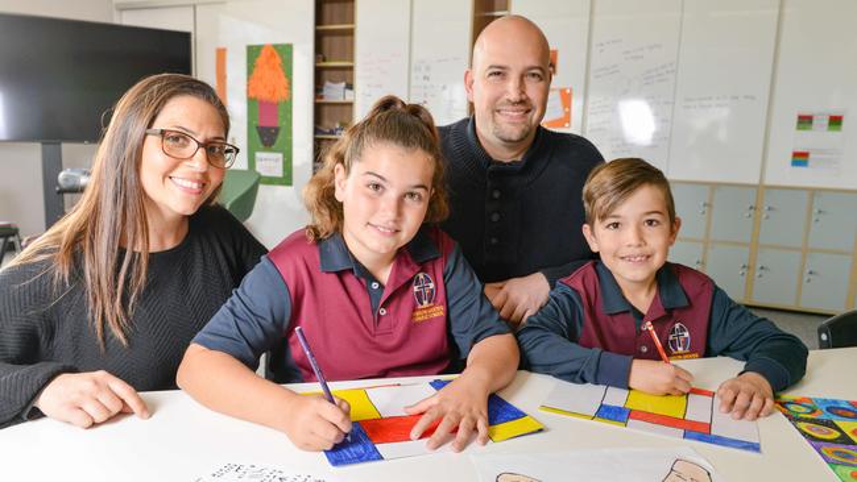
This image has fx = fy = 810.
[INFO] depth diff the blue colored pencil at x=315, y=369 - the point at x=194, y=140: -30 cm
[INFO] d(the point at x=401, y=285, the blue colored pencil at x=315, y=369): 32 cm
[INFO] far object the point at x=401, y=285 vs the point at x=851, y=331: The point at x=851, y=331
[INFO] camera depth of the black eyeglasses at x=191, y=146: 126 cm
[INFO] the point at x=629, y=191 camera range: 138 cm
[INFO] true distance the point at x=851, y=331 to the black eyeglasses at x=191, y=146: 123 cm
